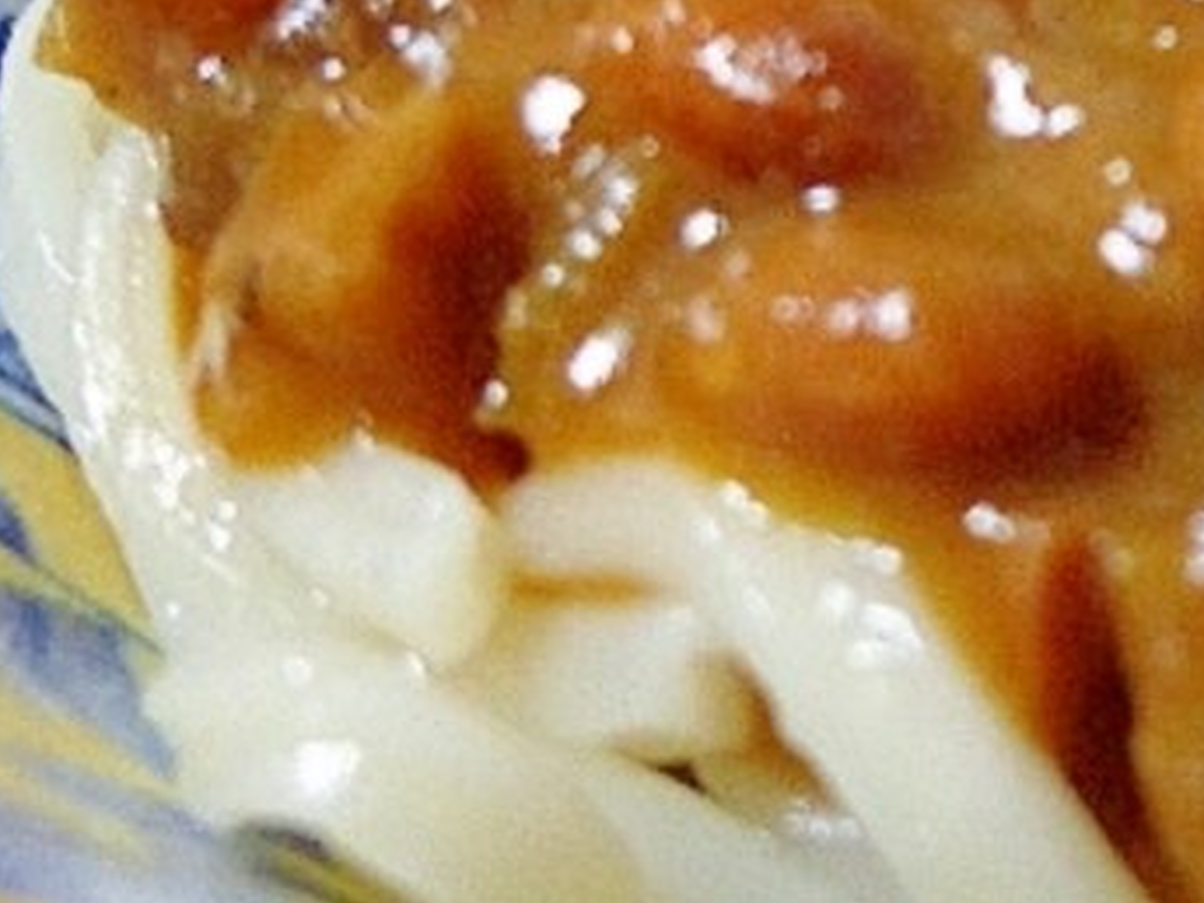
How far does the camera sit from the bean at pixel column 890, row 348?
18.0 cm
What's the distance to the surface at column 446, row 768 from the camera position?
19.0 cm
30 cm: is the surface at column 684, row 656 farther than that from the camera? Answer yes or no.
no
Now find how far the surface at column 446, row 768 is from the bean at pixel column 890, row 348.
2.5 cm
